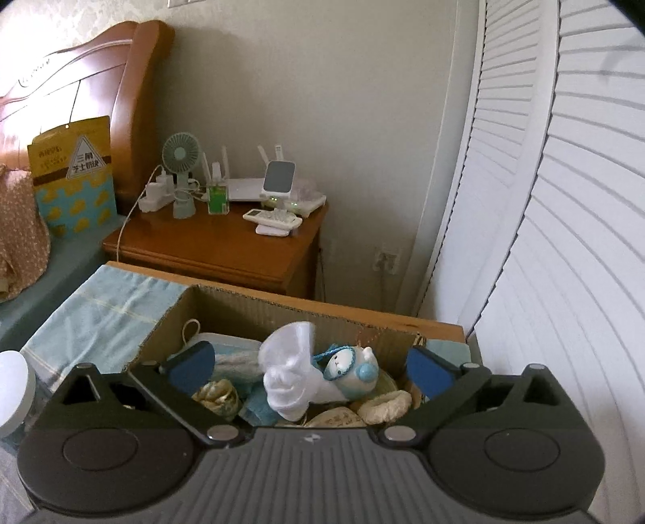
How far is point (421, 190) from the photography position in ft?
2.522

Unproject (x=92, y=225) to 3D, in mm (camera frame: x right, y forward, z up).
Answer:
(-614, 667, 144)

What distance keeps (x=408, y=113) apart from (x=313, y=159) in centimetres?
29.0

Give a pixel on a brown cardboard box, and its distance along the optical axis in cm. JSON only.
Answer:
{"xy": [226, 310], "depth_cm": 28.7}

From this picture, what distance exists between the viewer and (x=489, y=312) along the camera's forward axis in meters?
0.338

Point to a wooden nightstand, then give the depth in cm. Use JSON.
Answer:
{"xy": [226, 250], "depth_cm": 58.2}

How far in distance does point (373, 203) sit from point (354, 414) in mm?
700

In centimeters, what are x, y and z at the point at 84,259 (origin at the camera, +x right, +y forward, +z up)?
(-54.1, 56.4, 4.1)

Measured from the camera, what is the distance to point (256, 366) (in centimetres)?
21.3

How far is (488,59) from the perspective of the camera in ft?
1.424

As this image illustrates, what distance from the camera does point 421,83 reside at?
0.611 m

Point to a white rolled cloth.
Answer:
[290,375]

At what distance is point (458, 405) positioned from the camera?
0.208ft

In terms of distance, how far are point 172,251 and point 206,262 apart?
0.296ft

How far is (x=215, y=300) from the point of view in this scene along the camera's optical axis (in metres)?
0.285

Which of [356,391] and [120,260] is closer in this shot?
[356,391]

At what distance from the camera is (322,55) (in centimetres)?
62.7

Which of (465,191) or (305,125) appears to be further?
(305,125)

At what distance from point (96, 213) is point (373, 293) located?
89.8 centimetres

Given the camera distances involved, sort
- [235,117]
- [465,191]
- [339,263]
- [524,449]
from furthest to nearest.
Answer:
[339,263] > [235,117] > [465,191] > [524,449]
